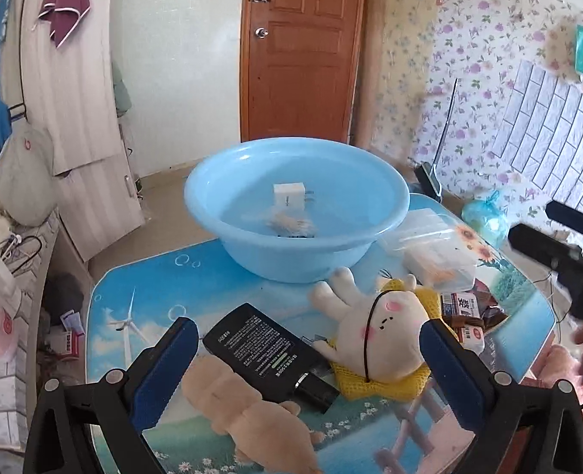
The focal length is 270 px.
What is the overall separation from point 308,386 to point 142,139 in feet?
5.151

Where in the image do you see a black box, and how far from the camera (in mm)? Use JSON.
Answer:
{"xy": [258, 348], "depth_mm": 200}

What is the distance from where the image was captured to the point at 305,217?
1.241ft

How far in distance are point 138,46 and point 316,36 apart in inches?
42.65

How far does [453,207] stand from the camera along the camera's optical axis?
4.556ft

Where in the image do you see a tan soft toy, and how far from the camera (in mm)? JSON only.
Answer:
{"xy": [250, 420], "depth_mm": 138}

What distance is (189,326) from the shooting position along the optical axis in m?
0.098

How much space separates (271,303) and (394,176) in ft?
0.669

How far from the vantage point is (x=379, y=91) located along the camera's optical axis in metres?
1.619

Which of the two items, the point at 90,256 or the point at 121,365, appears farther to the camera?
the point at 90,256

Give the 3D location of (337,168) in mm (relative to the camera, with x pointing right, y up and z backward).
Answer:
(66, 100, -373)

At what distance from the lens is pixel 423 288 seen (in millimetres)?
207

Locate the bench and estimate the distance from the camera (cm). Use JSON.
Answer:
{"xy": [220, 274], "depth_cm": 29.5}

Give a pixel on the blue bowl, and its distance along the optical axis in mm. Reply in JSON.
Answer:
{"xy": [349, 196], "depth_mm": 365}

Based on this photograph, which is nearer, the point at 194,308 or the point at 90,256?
the point at 194,308

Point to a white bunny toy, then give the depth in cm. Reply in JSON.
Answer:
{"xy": [379, 329], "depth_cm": 17.7}

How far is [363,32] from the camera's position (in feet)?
4.658

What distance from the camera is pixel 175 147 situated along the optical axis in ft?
4.695

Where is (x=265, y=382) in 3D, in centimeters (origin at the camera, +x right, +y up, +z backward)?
(-2.1, -10.9, -17.7)

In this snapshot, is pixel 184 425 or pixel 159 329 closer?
pixel 184 425

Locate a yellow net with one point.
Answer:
[375,385]

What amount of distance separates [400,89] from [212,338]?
182.9cm

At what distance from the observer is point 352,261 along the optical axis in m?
0.267
